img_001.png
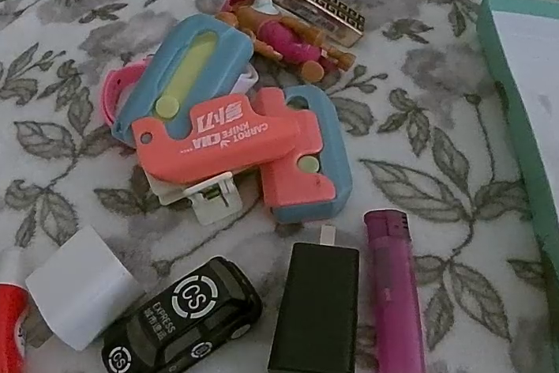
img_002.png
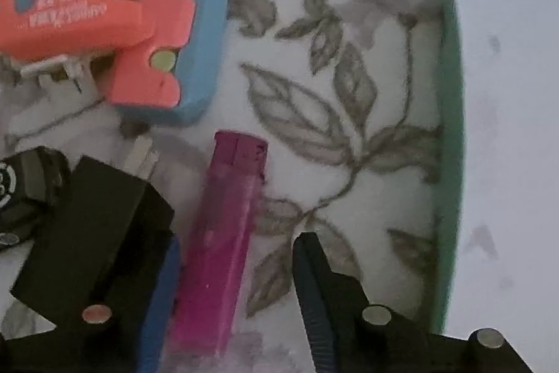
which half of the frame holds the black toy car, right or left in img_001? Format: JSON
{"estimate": "left"}
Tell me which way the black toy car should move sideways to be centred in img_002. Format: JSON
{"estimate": "right"}
